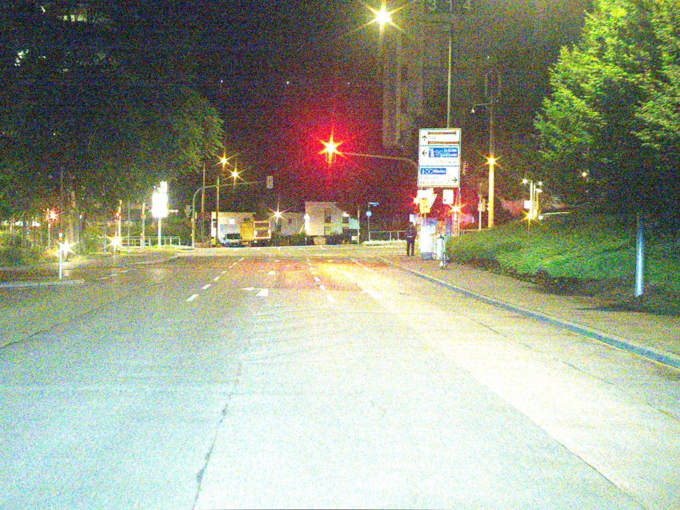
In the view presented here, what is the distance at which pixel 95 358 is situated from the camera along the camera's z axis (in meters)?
16.3

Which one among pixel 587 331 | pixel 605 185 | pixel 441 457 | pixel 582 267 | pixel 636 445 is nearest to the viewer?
pixel 441 457

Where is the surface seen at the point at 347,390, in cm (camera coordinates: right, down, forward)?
(6, 125, 1357)

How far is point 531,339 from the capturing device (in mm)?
20615

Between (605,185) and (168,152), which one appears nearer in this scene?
(605,185)

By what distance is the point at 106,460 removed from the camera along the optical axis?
30.7ft

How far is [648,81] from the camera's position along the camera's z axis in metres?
26.8

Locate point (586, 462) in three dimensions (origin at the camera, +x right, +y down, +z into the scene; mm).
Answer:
(1644, 1374, 9733)

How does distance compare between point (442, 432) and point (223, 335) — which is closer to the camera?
point (442, 432)

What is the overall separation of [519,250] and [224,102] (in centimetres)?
1659

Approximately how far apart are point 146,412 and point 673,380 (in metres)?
6.25

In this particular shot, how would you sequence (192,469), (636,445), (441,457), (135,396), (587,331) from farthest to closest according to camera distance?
(587,331)
(135,396)
(636,445)
(441,457)
(192,469)

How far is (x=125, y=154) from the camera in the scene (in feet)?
204

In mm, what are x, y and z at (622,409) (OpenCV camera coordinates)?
(2475, 1339, 12790)

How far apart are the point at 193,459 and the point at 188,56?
5253 cm

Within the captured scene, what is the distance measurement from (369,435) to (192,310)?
48.0 feet

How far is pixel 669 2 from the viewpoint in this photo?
26913 millimetres

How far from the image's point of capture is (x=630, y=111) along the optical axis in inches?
1103

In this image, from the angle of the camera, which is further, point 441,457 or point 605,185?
point 605,185

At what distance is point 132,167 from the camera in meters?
58.2

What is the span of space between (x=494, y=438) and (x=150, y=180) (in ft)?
169

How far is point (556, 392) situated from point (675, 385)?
1.78 meters

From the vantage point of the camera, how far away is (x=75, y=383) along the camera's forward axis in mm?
13691
